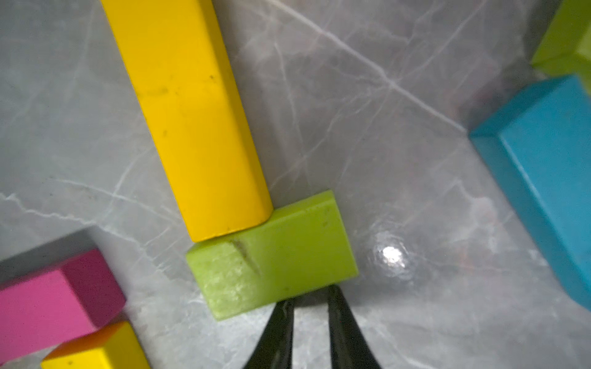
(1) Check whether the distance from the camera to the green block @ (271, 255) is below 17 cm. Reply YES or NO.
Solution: YES
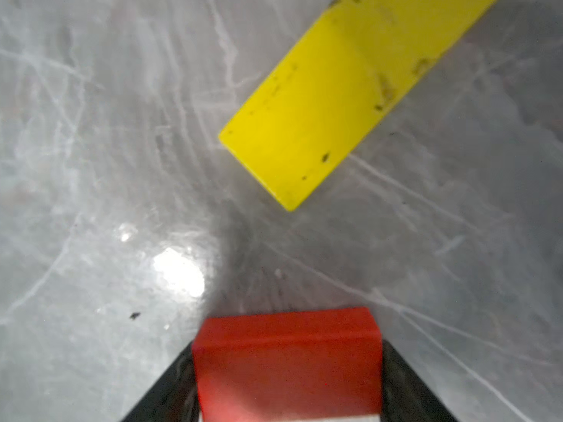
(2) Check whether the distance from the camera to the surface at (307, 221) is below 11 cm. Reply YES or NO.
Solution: YES
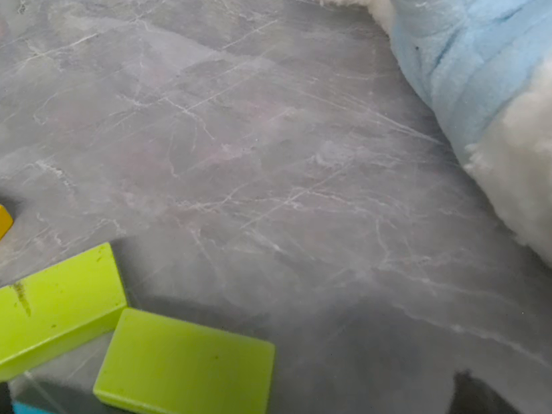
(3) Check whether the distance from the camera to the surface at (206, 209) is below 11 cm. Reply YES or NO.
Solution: NO
